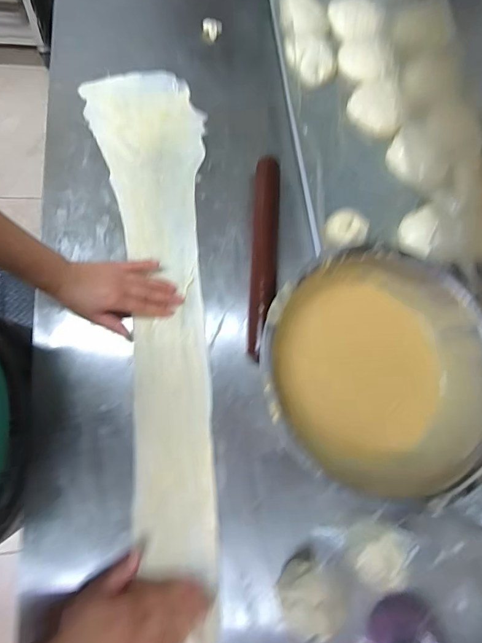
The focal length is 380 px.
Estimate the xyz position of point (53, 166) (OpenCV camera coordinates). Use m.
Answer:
(-0.302, -0.249, 0.564)

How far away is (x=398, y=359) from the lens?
1.888 feet

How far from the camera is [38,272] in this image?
444 millimetres

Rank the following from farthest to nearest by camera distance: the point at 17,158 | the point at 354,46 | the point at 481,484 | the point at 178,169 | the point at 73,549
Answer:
the point at 17,158 → the point at 354,46 → the point at 178,169 → the point at 481,484 → the point at 73,549

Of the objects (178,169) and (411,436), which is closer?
(411,436)

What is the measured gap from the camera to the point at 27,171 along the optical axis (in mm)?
1557

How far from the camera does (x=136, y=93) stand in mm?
619

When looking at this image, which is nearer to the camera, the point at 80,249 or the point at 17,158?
the point at 80,249

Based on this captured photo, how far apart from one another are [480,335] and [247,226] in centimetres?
36.1

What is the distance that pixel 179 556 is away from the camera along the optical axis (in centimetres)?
48.1

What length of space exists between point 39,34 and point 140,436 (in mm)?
1692

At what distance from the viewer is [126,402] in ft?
1.678

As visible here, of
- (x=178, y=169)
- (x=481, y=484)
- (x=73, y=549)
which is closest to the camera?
(x=73, y=549)

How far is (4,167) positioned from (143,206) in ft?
4.522

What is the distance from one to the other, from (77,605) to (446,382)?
52.6cm

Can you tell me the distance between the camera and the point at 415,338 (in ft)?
1.904

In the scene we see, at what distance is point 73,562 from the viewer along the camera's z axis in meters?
0.456

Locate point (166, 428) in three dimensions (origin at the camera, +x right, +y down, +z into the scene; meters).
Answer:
(-0.104, 0.138, 0.511)

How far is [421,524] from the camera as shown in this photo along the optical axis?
51.2 cm

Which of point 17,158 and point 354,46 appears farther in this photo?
point 17,158

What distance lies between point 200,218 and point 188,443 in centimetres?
33.5

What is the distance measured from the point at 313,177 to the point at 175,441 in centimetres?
46.1

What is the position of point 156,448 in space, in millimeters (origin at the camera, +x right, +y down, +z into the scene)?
(-116, 162, 502)
